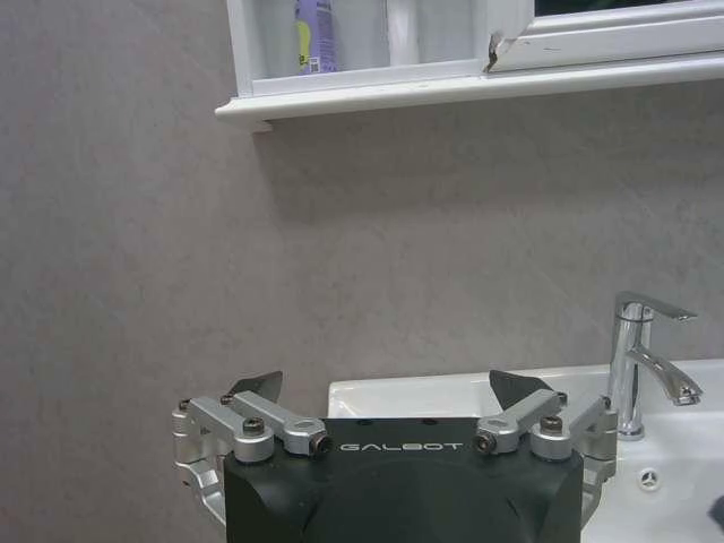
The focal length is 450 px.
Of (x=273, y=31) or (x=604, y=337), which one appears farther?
(x=604, y=337)

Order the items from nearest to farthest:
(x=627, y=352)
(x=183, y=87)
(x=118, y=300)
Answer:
(x=627, y=352) → (x=183, y=87) → (x=118, y=300)

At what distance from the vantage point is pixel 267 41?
0.582 metres

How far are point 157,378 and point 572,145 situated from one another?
696 mm

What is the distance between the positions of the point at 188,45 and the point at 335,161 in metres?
0.249

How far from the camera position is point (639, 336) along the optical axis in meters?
0.544

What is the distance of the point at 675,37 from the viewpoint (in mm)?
457

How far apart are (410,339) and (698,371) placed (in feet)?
1.331

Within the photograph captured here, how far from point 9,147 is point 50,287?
20.8 centimetres

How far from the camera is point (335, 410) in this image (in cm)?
64.0

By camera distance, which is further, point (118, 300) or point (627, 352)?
point (118, 300)

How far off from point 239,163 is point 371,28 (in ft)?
0.817

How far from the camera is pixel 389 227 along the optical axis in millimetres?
625

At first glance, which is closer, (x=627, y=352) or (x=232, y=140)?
(x=627, y=352)

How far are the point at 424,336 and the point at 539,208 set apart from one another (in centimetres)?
23.9

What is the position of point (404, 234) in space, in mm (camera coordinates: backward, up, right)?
(-626, 60, 55)

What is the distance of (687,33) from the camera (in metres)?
0.456

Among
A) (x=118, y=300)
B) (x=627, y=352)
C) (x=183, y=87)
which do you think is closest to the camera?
(x=627, y=352)

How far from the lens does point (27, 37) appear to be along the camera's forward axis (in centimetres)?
60.1

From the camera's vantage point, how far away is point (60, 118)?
622mm

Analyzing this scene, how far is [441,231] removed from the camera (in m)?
0.622

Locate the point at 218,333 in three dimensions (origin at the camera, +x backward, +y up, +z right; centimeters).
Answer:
(-67.7, -8.4, -22.1)

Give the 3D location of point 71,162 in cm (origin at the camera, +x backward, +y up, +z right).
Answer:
(-63.5, 16.6, -42.0)
